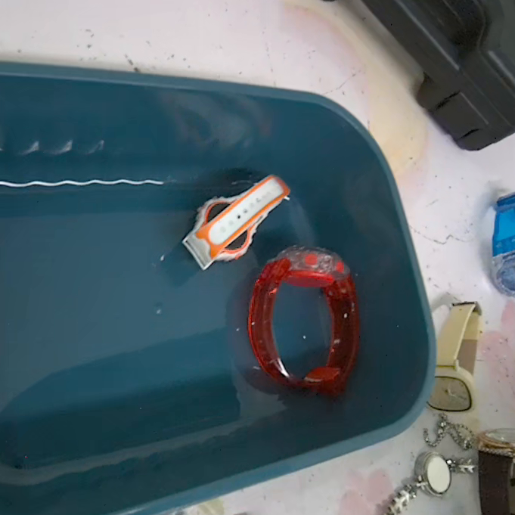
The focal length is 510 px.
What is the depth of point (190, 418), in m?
0.26
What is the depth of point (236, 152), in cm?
28.7
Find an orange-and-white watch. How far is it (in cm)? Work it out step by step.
Position in the image: (238, 216)
Endpoints: (198, 263), (262, 179)
Size in the image = sqrt((262 - 198)^2 + (263 - 179)^2) = 106 px
Physical size ≈ 5.5 cm
Depth = focal length * physical size / size in the image = 510 * 5.5 / 106 = 26.5 cm
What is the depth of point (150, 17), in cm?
30.7
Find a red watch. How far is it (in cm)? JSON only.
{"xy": [302, 321], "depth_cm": 30.4}
